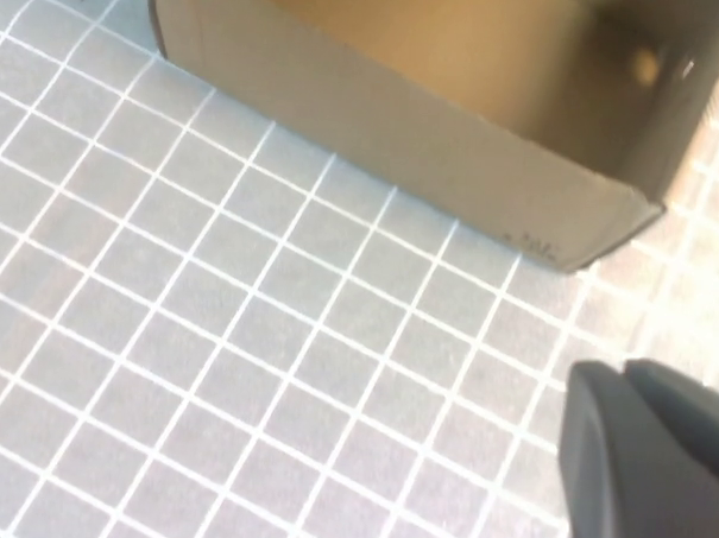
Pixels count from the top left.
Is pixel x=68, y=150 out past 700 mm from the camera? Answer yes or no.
no
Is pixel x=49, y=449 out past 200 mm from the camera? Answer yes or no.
yes
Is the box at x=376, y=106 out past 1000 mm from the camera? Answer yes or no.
no
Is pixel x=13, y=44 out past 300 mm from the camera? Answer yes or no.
yes
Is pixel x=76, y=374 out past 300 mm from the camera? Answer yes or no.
yes
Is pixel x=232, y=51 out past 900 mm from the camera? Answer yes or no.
no
